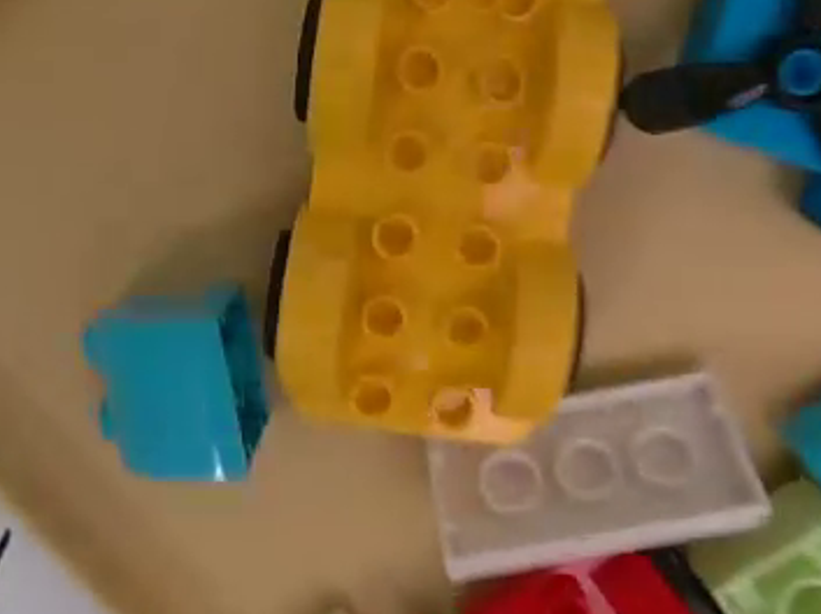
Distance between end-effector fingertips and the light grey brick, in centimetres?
About 10.7 centimetres from the light grey brick.
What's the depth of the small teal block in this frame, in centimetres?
17.8 centimetres, roughly.
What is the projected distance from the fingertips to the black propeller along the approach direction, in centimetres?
9.9 centimetres forward.
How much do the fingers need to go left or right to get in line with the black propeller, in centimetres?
It's 7.6 centimetres right.
